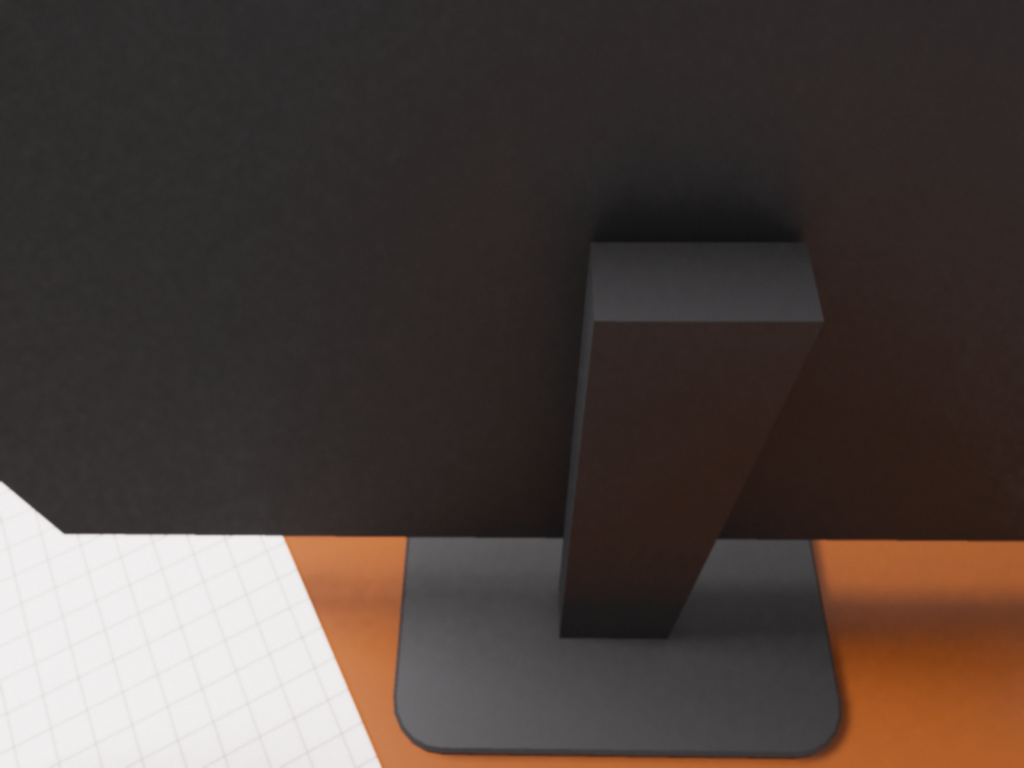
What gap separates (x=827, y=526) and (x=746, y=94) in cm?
24.6

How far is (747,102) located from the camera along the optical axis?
182 millimetres

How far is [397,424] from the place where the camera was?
302mm

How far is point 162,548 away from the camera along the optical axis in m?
1.262

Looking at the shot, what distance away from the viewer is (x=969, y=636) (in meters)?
0.440

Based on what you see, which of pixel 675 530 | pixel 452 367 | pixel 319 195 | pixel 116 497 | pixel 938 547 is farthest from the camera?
pixel 938 547

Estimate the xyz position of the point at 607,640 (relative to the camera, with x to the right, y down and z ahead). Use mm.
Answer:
(49, 130, 432)

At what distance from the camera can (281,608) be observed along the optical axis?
1211mm

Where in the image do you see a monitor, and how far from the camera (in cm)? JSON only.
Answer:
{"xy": [500, 255], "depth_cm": 22.5}

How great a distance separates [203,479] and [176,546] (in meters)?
1.015

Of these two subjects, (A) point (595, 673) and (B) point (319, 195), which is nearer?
(B) point (319, 195)

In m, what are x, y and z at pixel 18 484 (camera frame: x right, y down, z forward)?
(-0.203, 0.041, 0.349)

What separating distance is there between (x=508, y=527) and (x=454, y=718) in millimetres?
107

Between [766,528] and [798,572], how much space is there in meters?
0.090

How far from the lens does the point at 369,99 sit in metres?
0.183

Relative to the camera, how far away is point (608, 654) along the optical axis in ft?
1.404

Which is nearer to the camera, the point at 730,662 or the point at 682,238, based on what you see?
the point at 682,238

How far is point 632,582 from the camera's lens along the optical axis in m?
0.360
